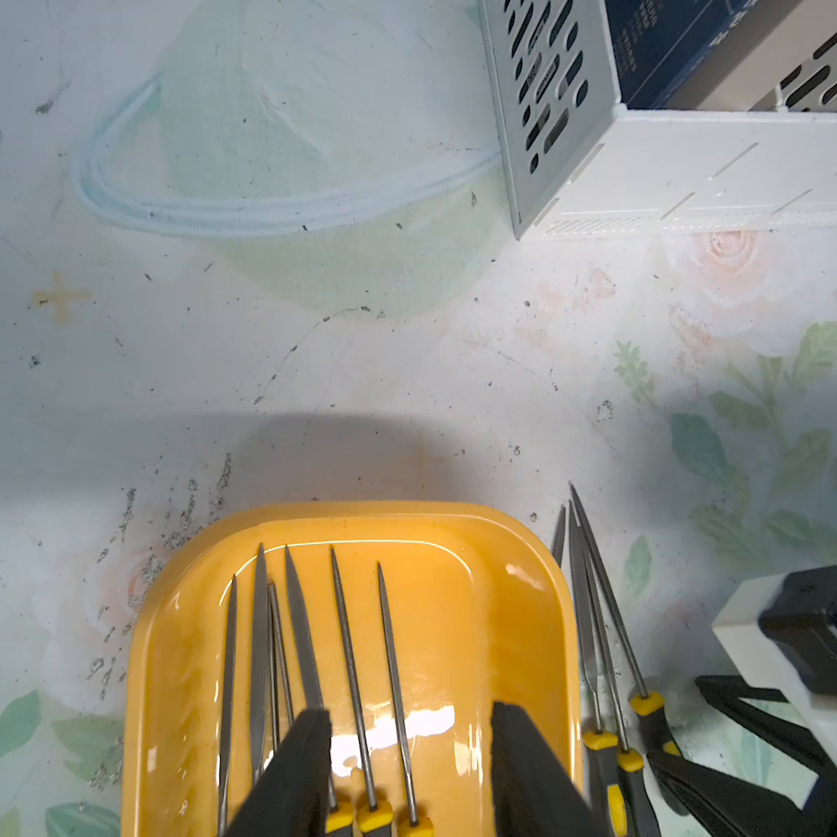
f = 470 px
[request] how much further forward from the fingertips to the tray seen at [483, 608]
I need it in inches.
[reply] 4.8 in
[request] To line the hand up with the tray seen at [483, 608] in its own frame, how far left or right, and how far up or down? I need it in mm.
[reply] right: 39 mm, then down: 94 mm
